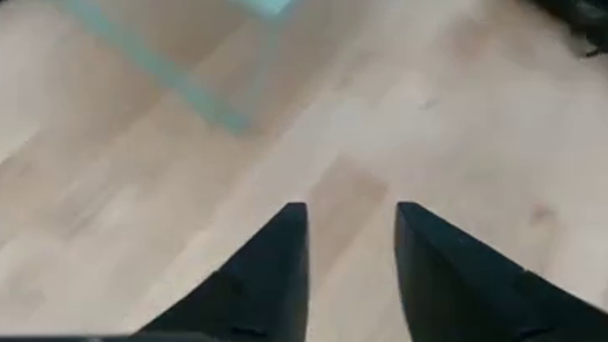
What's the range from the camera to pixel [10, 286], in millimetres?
355 millimetres
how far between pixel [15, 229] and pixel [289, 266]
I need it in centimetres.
35.2 centimetres
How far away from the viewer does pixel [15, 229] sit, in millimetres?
369 millimetres
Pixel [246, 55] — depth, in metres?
0.464 metres
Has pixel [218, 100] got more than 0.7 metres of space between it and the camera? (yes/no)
no
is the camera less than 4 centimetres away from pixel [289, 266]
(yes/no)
no
